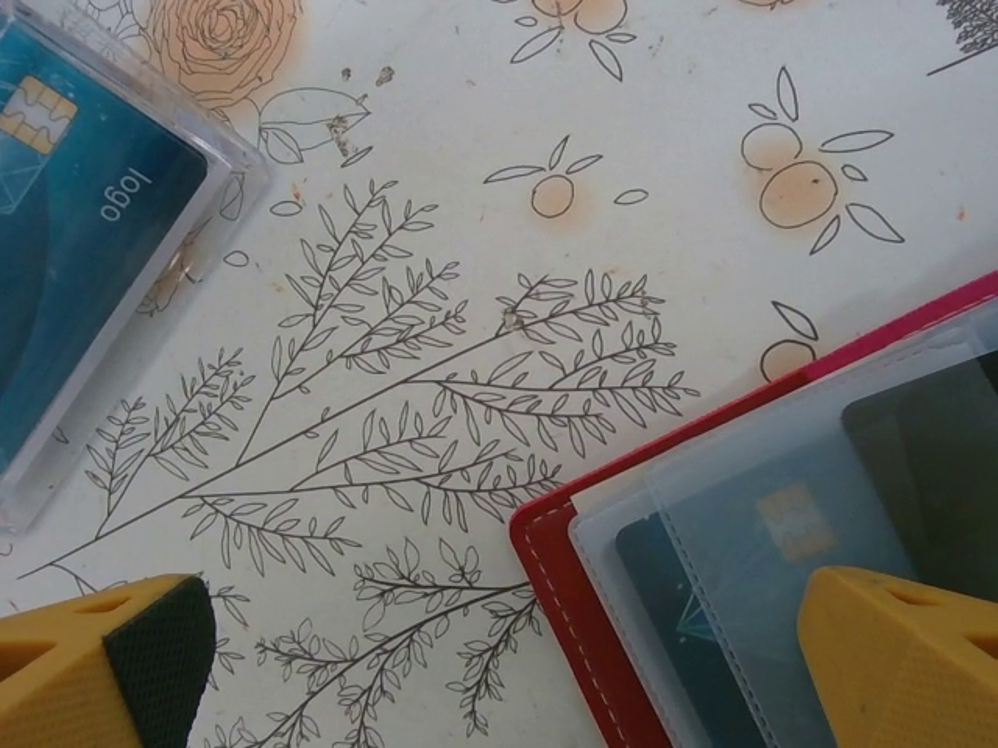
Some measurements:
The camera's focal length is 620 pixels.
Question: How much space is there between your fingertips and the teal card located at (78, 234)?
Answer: 4.2 in

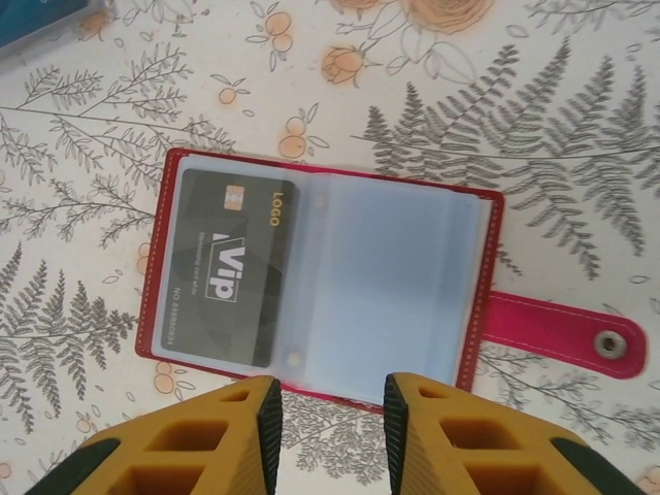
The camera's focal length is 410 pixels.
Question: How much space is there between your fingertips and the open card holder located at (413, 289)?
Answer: 3.5 in

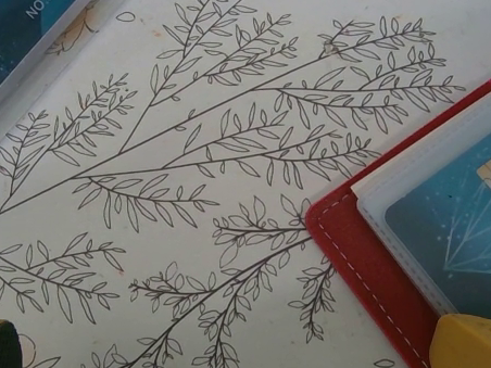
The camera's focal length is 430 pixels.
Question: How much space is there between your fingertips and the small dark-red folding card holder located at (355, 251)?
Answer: 1.5 in

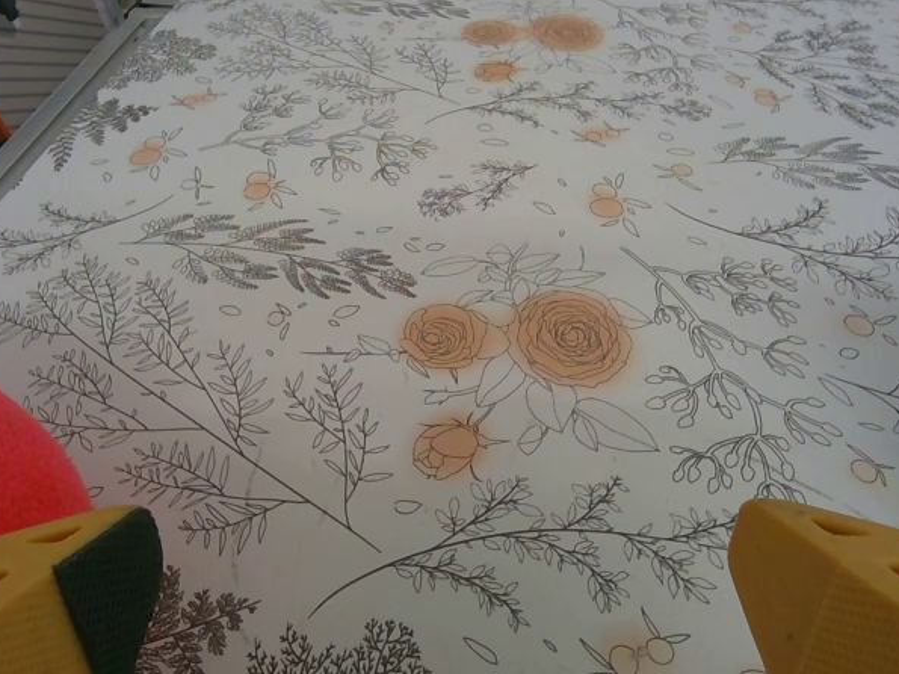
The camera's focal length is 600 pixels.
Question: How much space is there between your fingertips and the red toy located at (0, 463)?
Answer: 3.3 in

